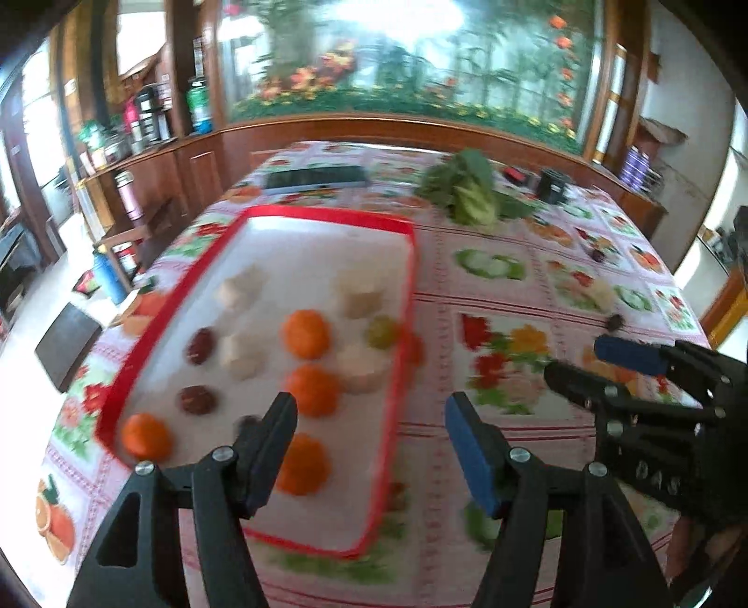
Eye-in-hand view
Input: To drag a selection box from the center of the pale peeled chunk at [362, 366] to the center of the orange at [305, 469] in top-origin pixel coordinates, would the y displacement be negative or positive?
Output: positive
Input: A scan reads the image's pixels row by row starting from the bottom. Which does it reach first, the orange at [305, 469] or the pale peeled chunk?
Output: the orange
